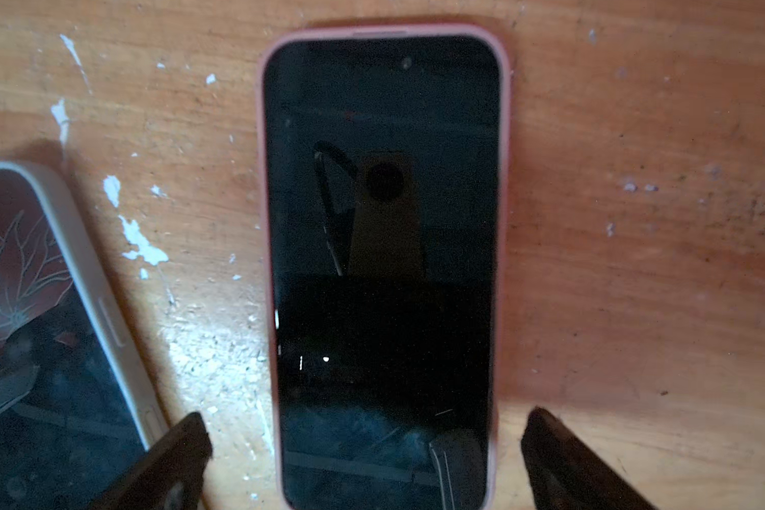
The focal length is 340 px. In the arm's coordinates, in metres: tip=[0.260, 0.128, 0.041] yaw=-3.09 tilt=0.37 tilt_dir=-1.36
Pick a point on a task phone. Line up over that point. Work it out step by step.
Task phone: at (382, 275)
Spot straight below the gripper: (368, 379)
Offset right in the picture: about 0.005 m
Offset up in the picture: about 0.035 m
Picture right, in the arm's axes = (cos(yaw), sin(yaw)) = (cos(-3.09), sin(-3.09)) = (-0.999, -0.052)
Picture up, in the arm's axes = (-sin(yaw), cos(yaw)) = (0.052, -0.999)
Move = offset right * picture right + offset up * picture up = 0.005 * (-0.999, -0.052) + 0.035 * (0.052, -0.999) = (-0.003, -0.035) m
Target = tip + move = (0.260, 0.128) + (-0.003, -0.035) = (0.257, 0.093) m
Length of the move = sqrt((-0.003)^2 + (-0.035)^2) = 0.035 m
Lined up to begin with (within 0.02 m)? 0.035 >= 0.02, so no
